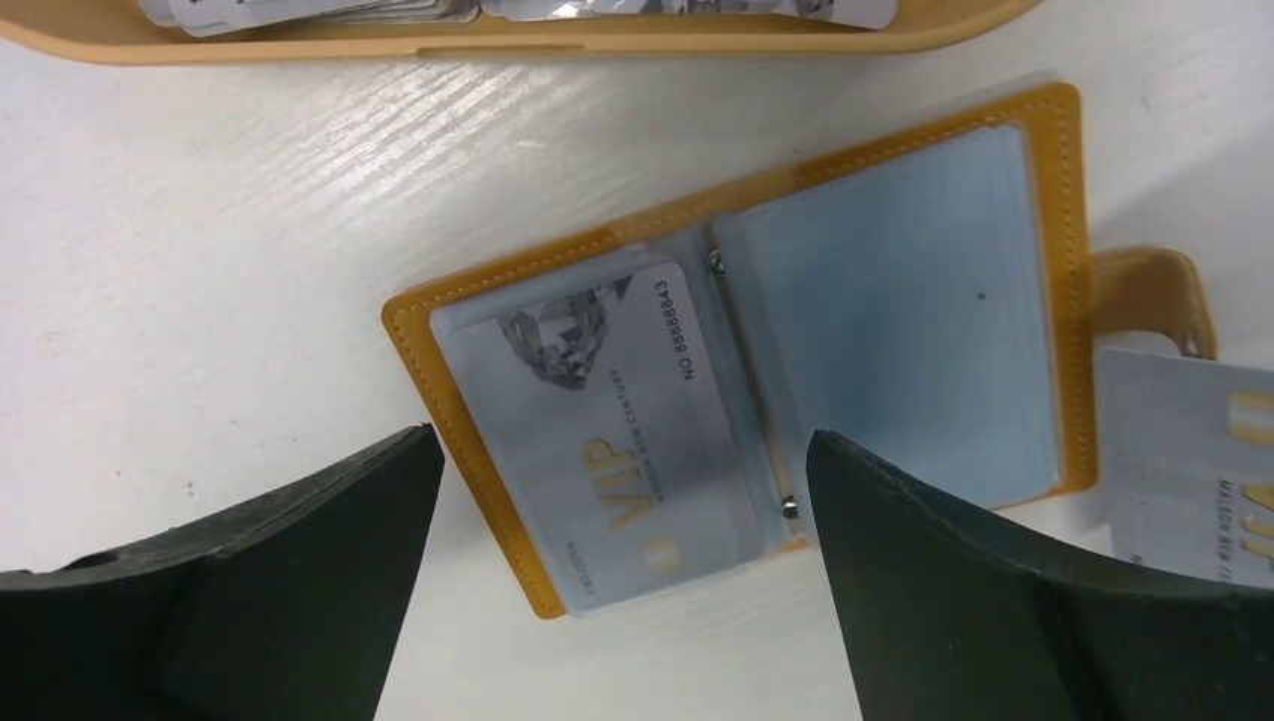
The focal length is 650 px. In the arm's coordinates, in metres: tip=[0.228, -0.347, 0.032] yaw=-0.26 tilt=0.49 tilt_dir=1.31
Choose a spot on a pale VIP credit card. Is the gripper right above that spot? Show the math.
Pale VIP credit card: at (582, 367)
Going straight down, the gripper lands at: (627, 422)
Offset right in the image ≈ -0.010 m
Offset up in the image ≈ 0.015 m
Image right, in the arm's axes = (cos(yaw), sin(yaw)) = (cos(-0.26), sin(-0.26)) = (0.966, -0.257)
Image up, in the arm's axes = (-sin(yaw), cos(yaw)) = (0.257, 0.966)
Move = offset right * image right + offset up * image up = -0.010 * (0.966, -0.257) + 0.015 * (0.257, 0.966) = (-0.006, 0.017) m
Target = tip + move = (0.228, -0.347) + (-0.006, 0.017) = (0.222, -0.330) m
Length of the move = sqrt((-0.006)^2 + 0.017^2) = 0.018 m
Lined up (within 0.02 m)? 0.018 < 0.02, so yes
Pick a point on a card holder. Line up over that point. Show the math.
Card holder: at (851, 293)
Going straight down, the gripper lands at: (627, 422)
Offset right in the image ≈ 0.050 m
Offset up in the image ≈ 0.033 m
Image right, in the arm's axes = (cos(yaw), sin(yaw)) = (cos(-0.26), sin(-0.26)) = (0.966, -0.257)
Image up, in the arm's axes = (-sin(yaw), cos(yaw)) = (0.257, 0.966)
Move = offset right * image right + offset up * image up = 0.050 * (0.966, -0.257) + 0.033 * (0.257, 0.966) = (0.057, 0.019) m
Target = tip + move = (0.228, -0.347) + (0.057, 0.019) = (0.285, -0.328) m
Length of the move = sqrt(0.057^2 + 0.019^2) = 0.060 m
Lined up to begin with (within 0.02 m)? 0.060 >= 0.02, so no
